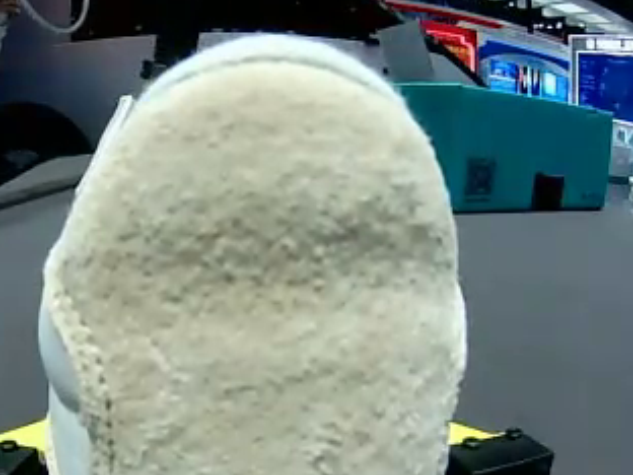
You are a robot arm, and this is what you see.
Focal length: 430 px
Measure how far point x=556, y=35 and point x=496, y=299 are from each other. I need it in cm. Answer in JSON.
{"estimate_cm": 766.9}

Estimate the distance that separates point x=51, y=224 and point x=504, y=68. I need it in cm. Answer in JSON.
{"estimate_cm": 664.2}

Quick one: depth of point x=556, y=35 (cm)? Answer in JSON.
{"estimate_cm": 583.4}

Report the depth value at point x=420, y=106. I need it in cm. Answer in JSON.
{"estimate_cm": 50.5}

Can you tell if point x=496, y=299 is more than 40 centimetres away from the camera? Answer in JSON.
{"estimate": false}

